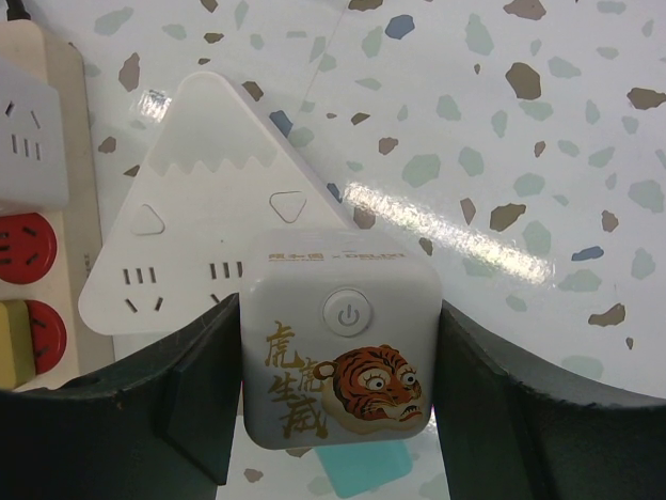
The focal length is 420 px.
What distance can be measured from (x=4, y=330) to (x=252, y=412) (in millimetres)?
140

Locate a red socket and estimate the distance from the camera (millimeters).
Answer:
[20, 248], 204 millimeters

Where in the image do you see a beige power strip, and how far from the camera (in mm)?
(84,141), 228 mm

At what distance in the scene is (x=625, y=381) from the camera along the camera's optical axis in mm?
211

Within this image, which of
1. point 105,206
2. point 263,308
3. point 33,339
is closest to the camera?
point 263,308

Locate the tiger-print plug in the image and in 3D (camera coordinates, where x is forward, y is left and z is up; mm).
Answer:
[339,349], at (115, -2, -27)

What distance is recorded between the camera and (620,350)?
0.211m

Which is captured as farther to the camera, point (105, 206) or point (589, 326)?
point (105, 206)

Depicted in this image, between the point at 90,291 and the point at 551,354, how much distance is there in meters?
0.231

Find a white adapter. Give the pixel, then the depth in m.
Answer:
(22,141), 0.176 m

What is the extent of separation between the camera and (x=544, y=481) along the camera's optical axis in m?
0.063

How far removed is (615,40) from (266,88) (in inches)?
7.22

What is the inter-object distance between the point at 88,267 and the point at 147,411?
6.92 inches

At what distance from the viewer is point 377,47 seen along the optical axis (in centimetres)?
22.2

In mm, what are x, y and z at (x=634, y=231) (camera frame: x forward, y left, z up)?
(211, -155, 10)

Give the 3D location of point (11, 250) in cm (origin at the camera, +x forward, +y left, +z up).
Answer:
(20.5, 15.7, 0.0)

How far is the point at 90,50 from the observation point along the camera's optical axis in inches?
9.26

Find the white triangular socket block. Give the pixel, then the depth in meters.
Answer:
[204, 184], 0.186 meters

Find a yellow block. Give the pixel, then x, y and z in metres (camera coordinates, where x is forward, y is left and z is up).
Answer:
(6, 339), at (0.185, 0.143, -0.039)

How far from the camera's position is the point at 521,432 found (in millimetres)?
66

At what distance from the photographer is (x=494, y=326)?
0.711 ft

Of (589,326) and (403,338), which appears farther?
(589,326)

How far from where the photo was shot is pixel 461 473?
0.100 meters
